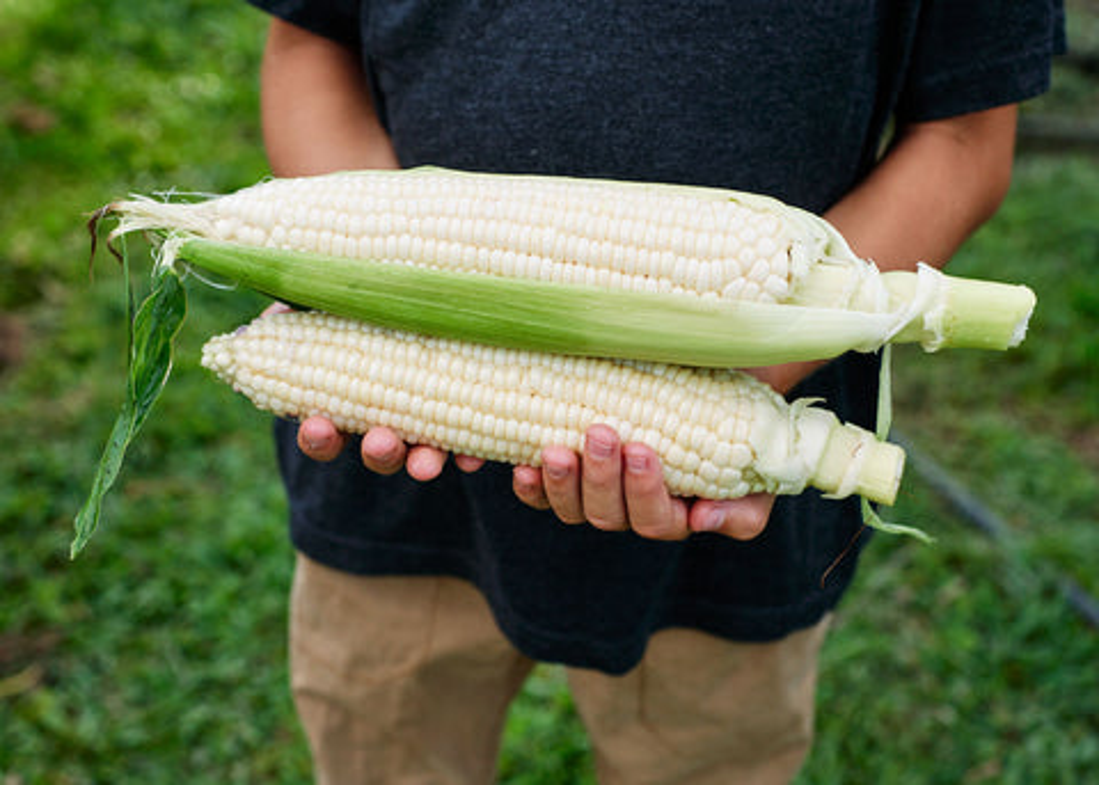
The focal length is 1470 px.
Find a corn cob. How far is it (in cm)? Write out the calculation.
Position in the image: (575, 266)
Edge pixels: (115, 211), (1029, 314)
Apparent size = sqrt((1029 - 115)**2 + (314 - 211)**2) = 920 px
Real size ~ 30.5 cm
Distance = focal length * real size / apparent size = 1470 * 30.5 / 920 = 48.7 cm
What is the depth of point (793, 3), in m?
0.51
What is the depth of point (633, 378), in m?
0.50
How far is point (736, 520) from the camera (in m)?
0.51
